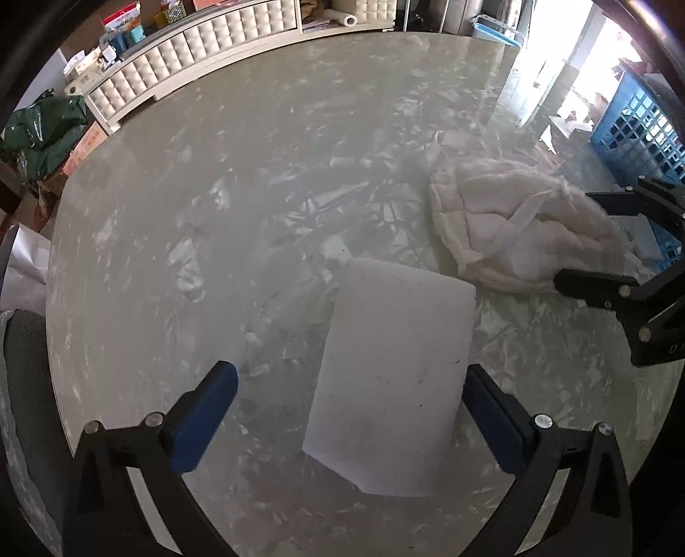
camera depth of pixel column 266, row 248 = 131 mm
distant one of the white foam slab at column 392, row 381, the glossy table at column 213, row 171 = the glossy table
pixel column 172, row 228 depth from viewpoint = 136 mm
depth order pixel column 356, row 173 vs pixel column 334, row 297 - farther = pixel column 356, row 173
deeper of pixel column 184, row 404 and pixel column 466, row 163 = pixel column 466, row 163
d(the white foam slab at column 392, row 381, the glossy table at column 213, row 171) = 164 mm
